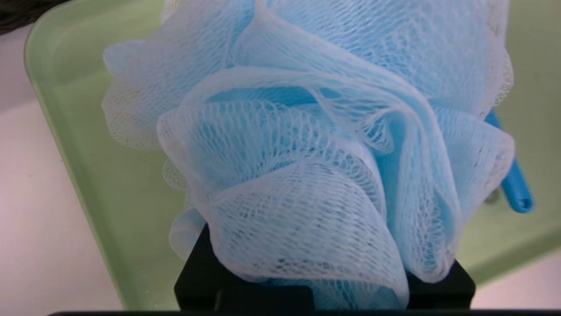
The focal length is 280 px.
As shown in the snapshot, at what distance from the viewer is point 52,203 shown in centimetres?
18.3

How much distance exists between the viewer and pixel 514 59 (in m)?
0.20

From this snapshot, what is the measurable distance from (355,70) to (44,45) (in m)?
0.21

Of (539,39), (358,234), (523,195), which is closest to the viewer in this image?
(358,234)

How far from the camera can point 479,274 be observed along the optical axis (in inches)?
7.38

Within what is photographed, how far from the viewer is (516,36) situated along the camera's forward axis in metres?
0.20

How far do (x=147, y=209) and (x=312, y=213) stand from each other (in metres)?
0.15

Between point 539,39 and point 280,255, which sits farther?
point 539,39

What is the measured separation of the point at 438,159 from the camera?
75 mm

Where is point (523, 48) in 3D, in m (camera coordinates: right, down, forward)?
(0.176, -0.080, 0.202)

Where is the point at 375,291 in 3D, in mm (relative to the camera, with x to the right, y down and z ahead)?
(24, 33, 70)

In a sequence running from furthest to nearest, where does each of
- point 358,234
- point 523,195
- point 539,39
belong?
point 539,39, point 523,195, point 358,234

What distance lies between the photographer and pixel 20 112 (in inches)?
7.26

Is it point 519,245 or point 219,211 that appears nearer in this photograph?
point 219,211

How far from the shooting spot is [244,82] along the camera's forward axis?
0.08 metres

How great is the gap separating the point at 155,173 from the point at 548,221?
0.895 feet

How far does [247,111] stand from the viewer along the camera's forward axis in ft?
0.26

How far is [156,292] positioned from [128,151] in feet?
0.31

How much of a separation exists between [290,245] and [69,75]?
0.20 m

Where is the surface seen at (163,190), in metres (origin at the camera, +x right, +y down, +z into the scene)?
(-0.077, 0.020, 0.186)

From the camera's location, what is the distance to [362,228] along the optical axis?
0.07m

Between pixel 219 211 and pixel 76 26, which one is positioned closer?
pixel 219 211

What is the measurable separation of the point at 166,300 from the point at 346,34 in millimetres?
187
